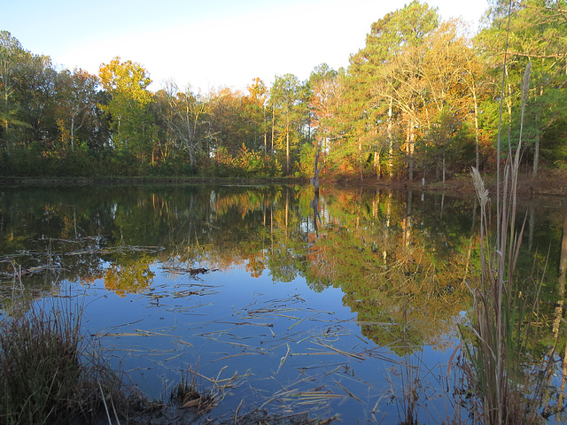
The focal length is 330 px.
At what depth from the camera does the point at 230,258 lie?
6.94m

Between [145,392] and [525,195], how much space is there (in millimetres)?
23381

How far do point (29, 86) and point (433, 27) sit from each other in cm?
4205

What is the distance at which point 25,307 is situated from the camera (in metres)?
2.74

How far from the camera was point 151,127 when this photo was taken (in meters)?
41.2

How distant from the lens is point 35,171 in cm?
3291

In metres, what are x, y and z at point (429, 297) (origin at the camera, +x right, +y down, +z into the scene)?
(2.11, 1.22, 4.75)

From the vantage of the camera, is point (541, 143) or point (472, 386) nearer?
point (472, 386)

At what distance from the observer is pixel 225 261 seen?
265 inches

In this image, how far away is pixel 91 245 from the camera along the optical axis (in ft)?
25.4

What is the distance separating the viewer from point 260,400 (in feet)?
8.52

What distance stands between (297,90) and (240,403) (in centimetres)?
5040

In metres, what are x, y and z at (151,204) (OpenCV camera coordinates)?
(-6.53, -0.37, 16.31)

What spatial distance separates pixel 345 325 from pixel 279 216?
9.36 metres

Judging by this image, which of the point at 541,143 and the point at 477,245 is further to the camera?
the point at 541,143

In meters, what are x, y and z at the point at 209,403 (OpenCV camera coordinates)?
(-0.57, 1.47, 2.53)

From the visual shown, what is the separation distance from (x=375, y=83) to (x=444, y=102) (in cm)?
652

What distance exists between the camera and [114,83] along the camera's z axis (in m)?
41.3

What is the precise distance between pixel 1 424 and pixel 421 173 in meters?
34.7

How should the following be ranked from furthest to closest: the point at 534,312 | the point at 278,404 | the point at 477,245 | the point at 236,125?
1. the point at 236,125
2. the point at 477,245
3. the point at 534,312
4. the point at 278,404

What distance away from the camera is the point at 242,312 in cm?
431

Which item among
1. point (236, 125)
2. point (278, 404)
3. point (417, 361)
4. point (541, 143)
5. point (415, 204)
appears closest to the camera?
point (278, 404)

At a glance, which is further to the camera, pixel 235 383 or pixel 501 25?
pixel 501 25
